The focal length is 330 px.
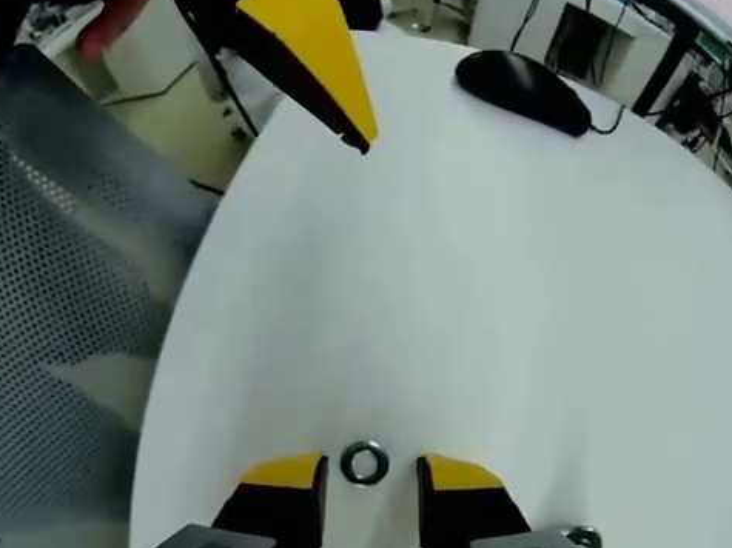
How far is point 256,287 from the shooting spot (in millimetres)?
149

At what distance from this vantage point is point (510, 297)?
0.146m

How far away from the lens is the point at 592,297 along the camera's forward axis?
0.146m

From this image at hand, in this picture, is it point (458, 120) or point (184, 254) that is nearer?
point (184, 254)

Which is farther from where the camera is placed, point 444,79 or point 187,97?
point 187,97

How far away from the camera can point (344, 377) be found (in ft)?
0.430

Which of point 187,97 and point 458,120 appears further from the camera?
point 187,97

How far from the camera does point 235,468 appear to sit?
0.373 feet

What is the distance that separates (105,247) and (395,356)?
0.152m

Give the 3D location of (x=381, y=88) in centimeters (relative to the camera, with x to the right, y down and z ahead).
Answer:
(1.2, -13.8, 21.4)

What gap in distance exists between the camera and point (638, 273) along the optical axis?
0.153 metres

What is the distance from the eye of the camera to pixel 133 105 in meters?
1.546

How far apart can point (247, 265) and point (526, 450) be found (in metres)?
0.157

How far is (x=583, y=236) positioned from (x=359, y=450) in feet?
0.551

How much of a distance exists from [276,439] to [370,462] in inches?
1.59

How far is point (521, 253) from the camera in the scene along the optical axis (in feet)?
0.511

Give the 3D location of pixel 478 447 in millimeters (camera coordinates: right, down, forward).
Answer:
(48, 71, 117)
